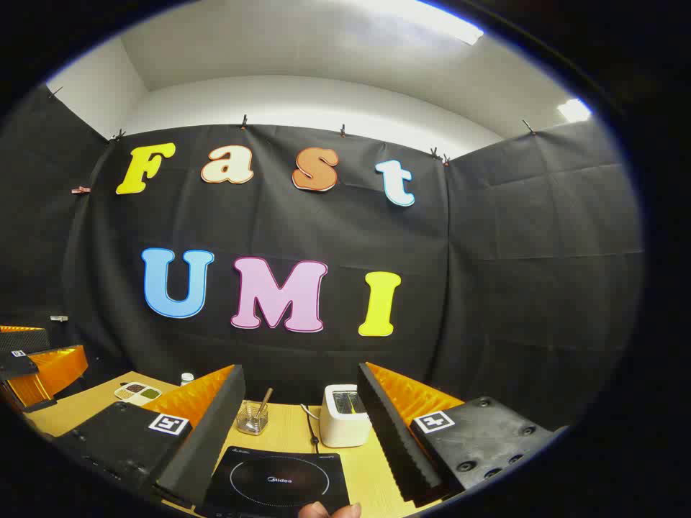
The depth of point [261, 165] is 94.9 cm.
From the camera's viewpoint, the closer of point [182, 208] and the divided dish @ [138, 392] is the divided dish @ [138, 392].
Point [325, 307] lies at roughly 93.0 cm from the camera.
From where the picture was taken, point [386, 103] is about 156.5 cm away.
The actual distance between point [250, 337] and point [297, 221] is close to 58.8 cm.
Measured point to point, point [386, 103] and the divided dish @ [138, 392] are 262.1 cm apart.
